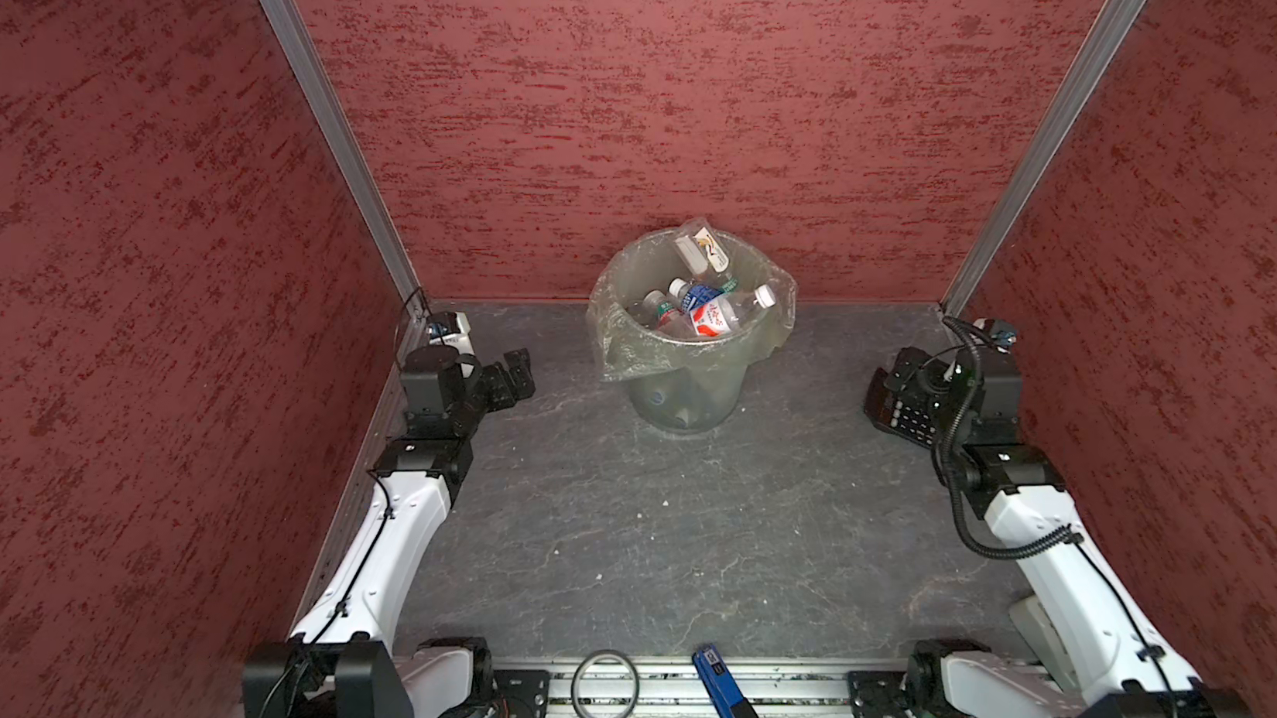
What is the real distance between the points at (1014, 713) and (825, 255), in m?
0.83
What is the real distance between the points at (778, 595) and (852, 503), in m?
0.21
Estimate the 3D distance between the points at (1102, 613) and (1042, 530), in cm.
7.6
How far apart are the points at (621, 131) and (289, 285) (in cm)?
57.8
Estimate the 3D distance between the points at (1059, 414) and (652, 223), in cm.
79.3
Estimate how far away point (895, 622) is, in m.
0.83
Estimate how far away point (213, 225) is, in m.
0.70
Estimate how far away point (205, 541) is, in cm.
69.6
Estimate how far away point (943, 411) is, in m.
0.66
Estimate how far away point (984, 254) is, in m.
1.15
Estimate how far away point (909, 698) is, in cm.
73.8
